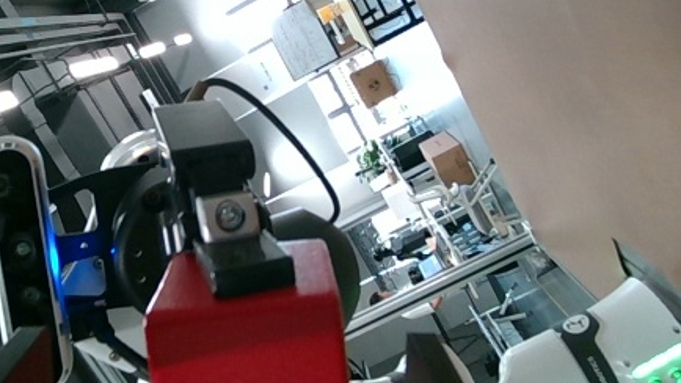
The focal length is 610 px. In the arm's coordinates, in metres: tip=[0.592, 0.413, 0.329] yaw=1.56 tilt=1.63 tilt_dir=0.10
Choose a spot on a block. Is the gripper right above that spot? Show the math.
Block: pixel (250, 375)
Spot straight below the gripper: (334, 296)
Gap right in the image ~ 0.003 m
Gap up in the image ~ 0.011 m, after correcting for the viewing angle (in raw pixels, the point is below the landing spot)
Image right, in the arm's axes = (cos(yaw), sin(yaw)) = (cos(1.56), sin(1.56)) = (0.011, 1.000)
Image up, in the arm's axes = (-sin(yaw), cos(yaw)) = (-1.000, 0.011)
Move = gap right * image right + gap up * image up = 0.003 * (0.011, 1.000) + 0.011 * (-1.000, 0.011) = (-0.011, 0.003) m
Goal = tip + move = (0.592, 0.413) + (-0.011, 0.003) = (0.581, 0.416) m
Distance to move = sqrt((-0.011)**2 + 0.003**2) = 0.011 m
Lined up (within 0.02 m)? 0.011 < 0.02, so yes
